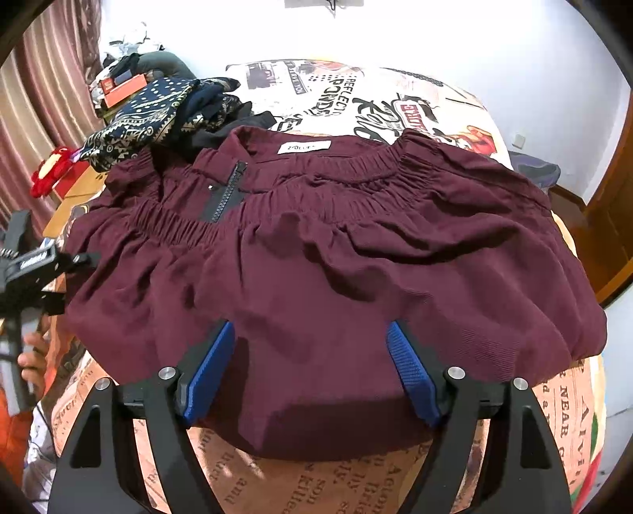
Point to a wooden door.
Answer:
[617, 222]

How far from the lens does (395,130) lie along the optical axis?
331 mm

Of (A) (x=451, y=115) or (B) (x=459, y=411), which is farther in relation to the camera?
(A) (x=451, y=115)

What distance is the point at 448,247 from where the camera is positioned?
14.4cm

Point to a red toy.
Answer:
(52,170)

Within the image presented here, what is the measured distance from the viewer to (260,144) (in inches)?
10.84

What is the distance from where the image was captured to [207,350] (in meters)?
0.08

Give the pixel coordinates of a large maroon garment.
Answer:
[336, 269]

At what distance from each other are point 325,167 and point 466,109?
1.755ft

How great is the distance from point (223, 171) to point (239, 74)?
0.50m

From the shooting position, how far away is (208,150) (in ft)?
0.77

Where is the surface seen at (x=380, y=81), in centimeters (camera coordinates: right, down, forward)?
(17.5, -43.7, 45.6)

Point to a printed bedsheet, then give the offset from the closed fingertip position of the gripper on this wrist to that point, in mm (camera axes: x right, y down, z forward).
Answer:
(396,95), offset (204, -426, 320)

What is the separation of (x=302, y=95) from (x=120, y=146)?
421 millimetres

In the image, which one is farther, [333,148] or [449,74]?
[449,74]

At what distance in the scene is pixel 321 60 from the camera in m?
0.56

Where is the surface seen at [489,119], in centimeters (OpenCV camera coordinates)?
(48.4, -38.1, 43.5)

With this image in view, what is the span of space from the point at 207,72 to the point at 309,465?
1874 mm

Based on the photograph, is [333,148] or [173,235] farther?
[333,148]

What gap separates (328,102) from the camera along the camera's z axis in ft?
1.49

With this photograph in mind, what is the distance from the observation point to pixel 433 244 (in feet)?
0.48
